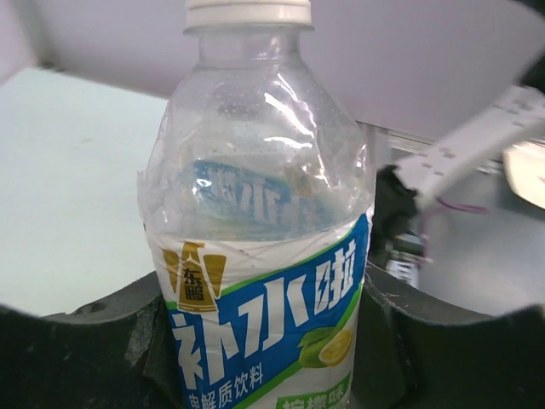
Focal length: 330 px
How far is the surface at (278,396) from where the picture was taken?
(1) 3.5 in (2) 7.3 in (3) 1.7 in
1
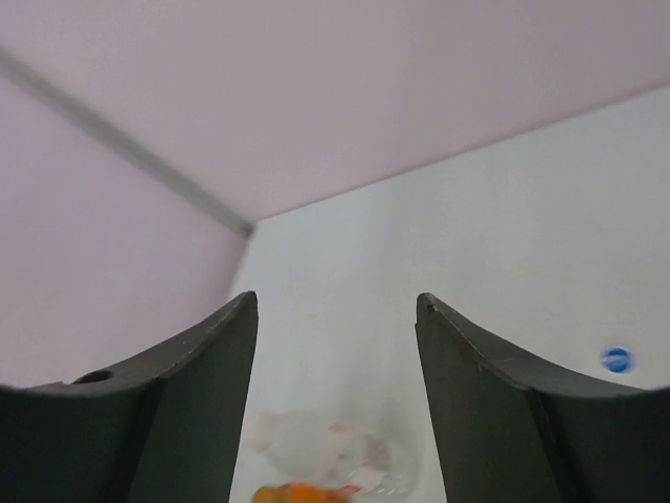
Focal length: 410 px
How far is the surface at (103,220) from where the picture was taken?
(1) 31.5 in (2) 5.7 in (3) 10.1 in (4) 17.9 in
1
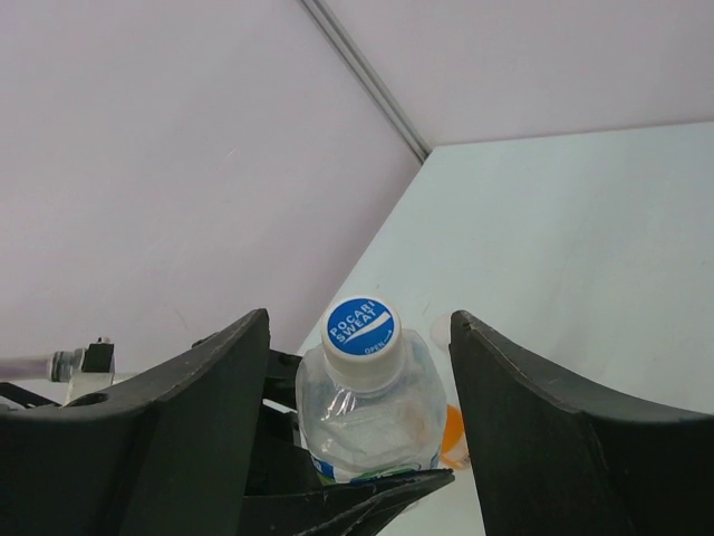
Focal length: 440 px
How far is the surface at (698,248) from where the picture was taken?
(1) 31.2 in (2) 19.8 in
2
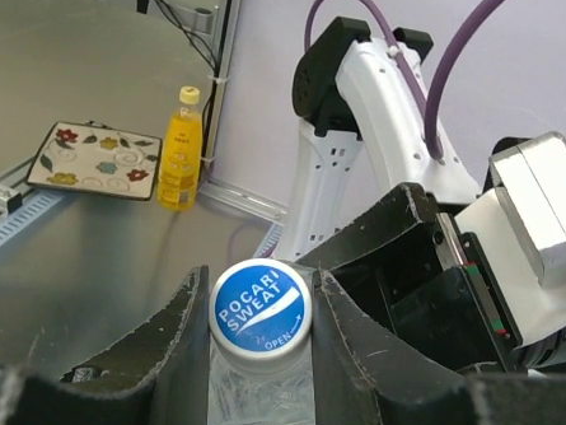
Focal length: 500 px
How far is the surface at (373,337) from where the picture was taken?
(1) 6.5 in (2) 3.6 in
2
